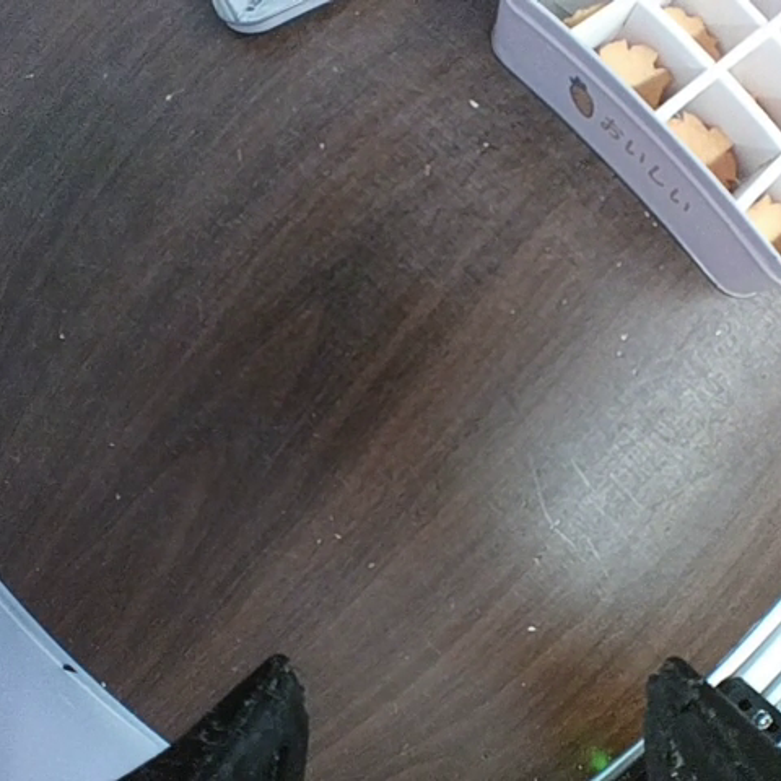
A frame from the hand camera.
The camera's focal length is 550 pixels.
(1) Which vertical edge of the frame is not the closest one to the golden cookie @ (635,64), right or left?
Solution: left
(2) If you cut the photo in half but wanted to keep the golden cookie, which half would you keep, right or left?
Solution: right
